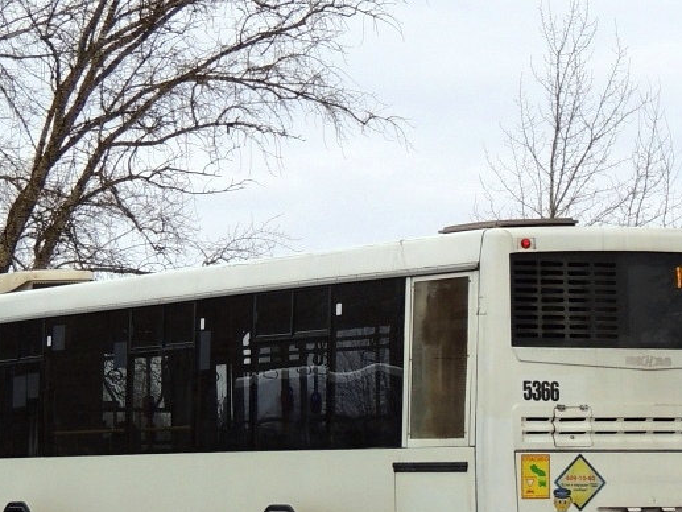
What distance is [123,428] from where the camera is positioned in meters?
20.1

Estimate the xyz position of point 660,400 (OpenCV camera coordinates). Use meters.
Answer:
(2.07, 0.94, 15.92)

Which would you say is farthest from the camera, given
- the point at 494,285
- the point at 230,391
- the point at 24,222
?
the point at 24,222

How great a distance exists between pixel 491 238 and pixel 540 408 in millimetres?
1146

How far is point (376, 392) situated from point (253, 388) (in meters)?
1.79

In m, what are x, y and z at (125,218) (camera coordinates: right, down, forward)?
(-3.40, -0.59, 38.73)

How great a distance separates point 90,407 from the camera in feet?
67.8

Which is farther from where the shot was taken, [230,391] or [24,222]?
[24,222]

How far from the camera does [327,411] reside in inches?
680

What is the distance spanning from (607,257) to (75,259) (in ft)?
75.6

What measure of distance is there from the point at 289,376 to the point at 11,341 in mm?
5133

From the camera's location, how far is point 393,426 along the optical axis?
16432mm

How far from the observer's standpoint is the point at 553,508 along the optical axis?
1544 cm

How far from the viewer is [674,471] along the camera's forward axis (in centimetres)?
1581

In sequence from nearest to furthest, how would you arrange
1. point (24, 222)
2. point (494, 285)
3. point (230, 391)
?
point (494, 285) → point (230, 391) → point (24, 222)

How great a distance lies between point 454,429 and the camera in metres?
15.8

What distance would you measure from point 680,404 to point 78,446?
6.62 m

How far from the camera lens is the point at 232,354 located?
1852cm

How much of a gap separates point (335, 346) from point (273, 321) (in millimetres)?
929

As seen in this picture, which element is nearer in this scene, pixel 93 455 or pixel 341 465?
pixel 341 465

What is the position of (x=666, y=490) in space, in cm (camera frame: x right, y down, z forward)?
(209, 151, 1577)

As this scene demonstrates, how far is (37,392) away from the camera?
21625 millimetres
